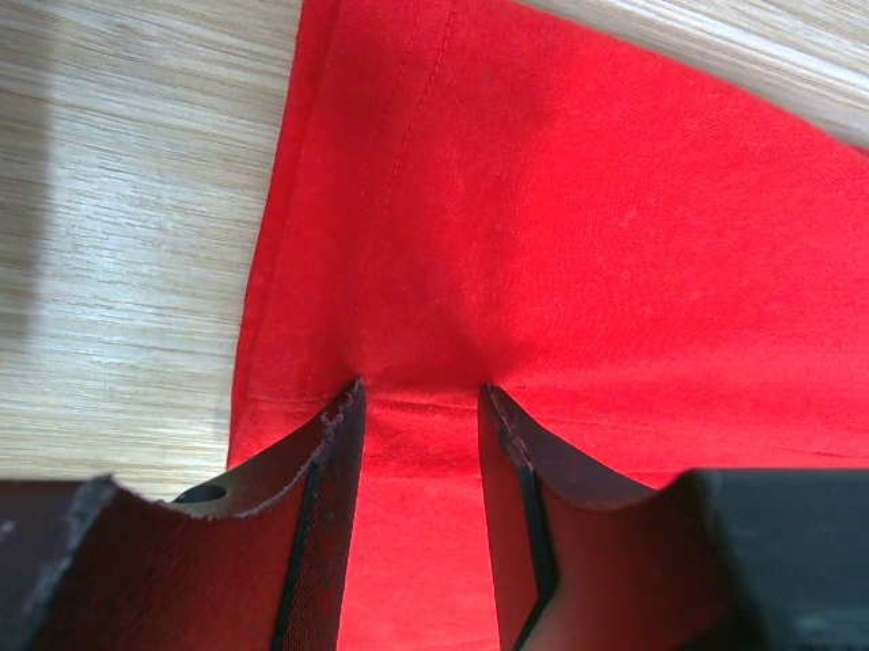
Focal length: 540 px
Relative to the gripper, the red cloth at column 526, row 204 is on the right.
Looking down the gripper's axis, the fingertips are behind the red cloth at column 526, row 204 by 0.026 metres.
